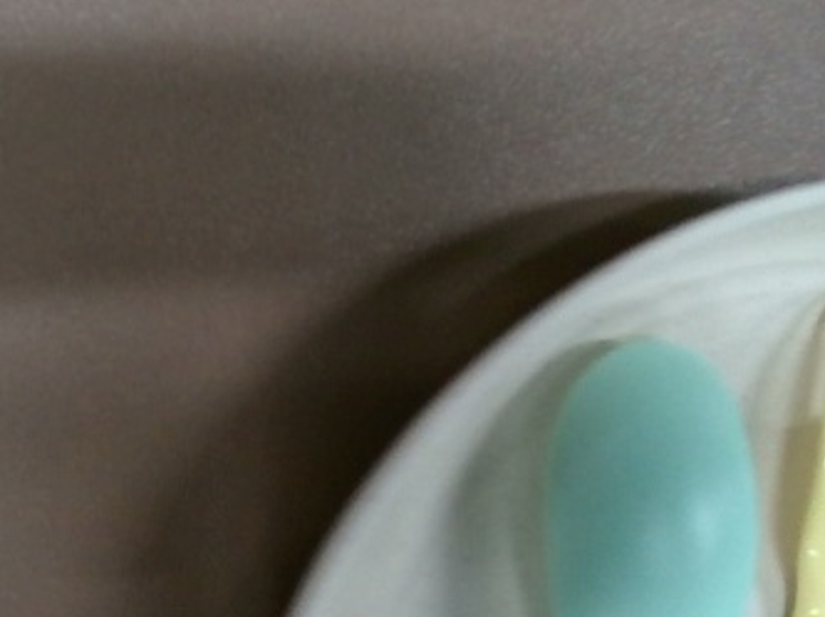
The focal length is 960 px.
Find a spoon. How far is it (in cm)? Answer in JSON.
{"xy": [652, 474], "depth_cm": 13.5}
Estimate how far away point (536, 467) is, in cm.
14.8
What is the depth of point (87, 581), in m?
0.142
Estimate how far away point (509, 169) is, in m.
0.142
